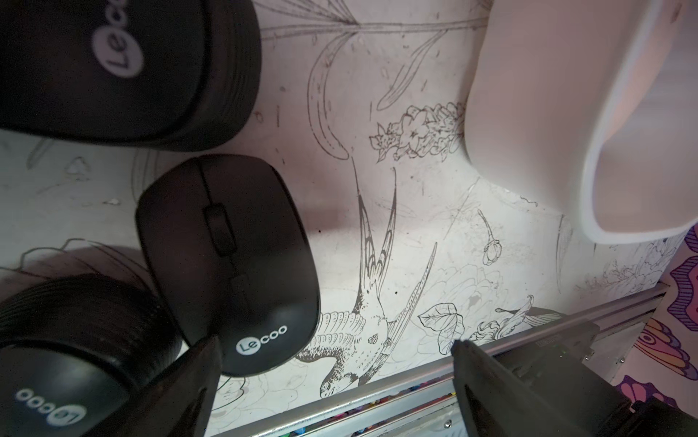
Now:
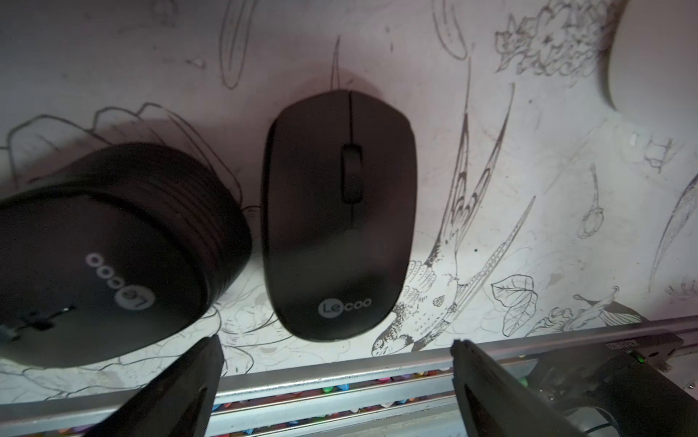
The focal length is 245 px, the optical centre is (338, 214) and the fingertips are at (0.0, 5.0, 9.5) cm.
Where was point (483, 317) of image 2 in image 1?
[418, 343]
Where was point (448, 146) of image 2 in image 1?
[350, 221]
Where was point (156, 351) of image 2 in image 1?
out of view
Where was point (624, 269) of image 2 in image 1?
[532, 281]
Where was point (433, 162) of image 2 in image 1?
[340, 235]
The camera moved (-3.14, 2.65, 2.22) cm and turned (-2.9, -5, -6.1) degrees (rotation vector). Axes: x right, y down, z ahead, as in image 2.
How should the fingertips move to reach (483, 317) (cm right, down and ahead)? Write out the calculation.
In image 1: (418, 343)
Lens distortion: small
Without the rotation = (418, 343) rotated by (2.9, 5, 6.1) degrees = (426, 340)
Disparity in x = 426 - 483 = -57 px
Pixels from centre = 426 - 338 = 88 px
Depth = (focal length * move right - pixels from centre * move ahead) / disparity = (245 * (-3.14) - 88 * 2.22) / (-57) = (-769.3 - 195.36) / (-57) = -964.66 / (-57) = 16.9 cm
Right of the camera: about 10.1 cm
Down from the camera: about 6.6 cm
Offset = (right, down, depth) - fingertips = (10.1, 6.6, 16.9) - (0.0, 5.0, 9.5) = (10.1, 1.6, 7.4) cm
Between the fingers? no
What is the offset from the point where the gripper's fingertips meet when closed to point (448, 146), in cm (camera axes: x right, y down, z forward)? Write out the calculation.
In image 1: (350, 221)
Lens distortion: small
Without the rotation = (350, 221) rotated by (2.9, 5, 6.1) degrees = (371, 211)
Disparity in x = 371 - 448 = -77 px
Pixels from centre = 371 - 338 = 33 px
Depth = (focal length * move right - pixels from centre * move ahead) / disparity = (245 * (-3.14) - 33 * 2.22) / (-77) = (-769.3 - 73.26) / (-77) = -842.56 / (-77) = 10.9 cm
Right of the camera: about 4.9 cm
Down from the camera: about -2.8 cm
Offset = (right, down, depth) - fingertips = (4.9, -2.8, 10.9) - (0.0, 5.0, 9.5) = (4.9, -7.8, 1.4) cm
Between the fingers? no
